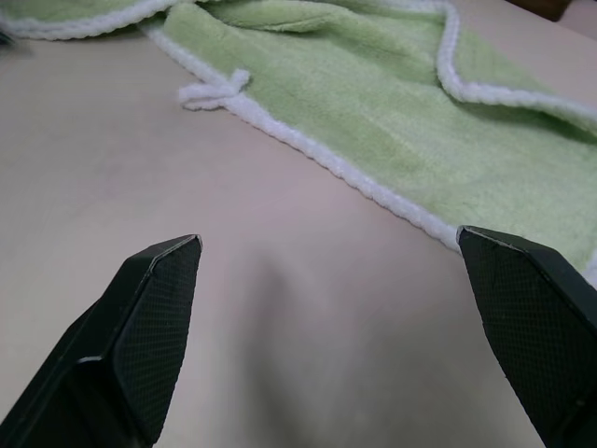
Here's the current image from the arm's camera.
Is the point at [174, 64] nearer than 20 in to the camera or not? yes
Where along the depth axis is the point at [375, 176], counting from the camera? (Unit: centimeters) 18.7
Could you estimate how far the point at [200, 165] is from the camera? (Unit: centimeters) 18.5
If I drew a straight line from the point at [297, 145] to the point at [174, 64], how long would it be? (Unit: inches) 4.2
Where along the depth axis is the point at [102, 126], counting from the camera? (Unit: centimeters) 19.6
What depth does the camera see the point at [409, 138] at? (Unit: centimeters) 20.8
